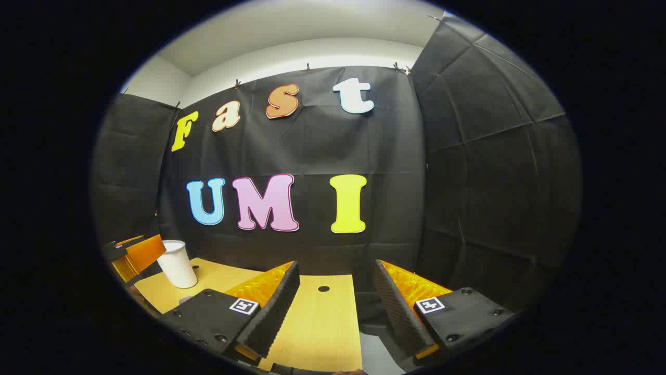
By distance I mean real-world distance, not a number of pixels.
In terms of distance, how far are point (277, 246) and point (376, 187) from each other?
2.375ft

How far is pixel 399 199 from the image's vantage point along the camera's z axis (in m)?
0.871

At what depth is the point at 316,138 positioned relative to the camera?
3.175ft

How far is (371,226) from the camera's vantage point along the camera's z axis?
919 millimetres

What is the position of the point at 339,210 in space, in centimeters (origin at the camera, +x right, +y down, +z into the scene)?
(3.1, 11.7, 91.9)

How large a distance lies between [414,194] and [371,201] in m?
0.250

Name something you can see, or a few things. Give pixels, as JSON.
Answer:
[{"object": "bin", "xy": [177, 264]}, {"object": "desktop", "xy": [312, 333]}]

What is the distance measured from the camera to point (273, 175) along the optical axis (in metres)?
0.956

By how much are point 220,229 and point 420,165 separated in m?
1.396

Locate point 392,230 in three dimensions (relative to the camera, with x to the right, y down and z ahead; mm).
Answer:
(328, 250, 870)

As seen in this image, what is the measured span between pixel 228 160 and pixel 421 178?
1263mm

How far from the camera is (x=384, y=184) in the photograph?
900 mm

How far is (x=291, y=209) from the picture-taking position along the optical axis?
937 millimetres

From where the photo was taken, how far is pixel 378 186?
91.9 centimetres

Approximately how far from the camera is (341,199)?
0.921m
